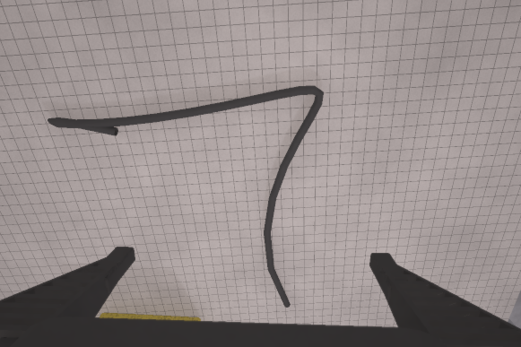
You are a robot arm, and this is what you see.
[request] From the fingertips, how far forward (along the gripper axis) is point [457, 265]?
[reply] roughly 3.8 inches
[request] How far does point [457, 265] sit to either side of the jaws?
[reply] right by 6.3 inches
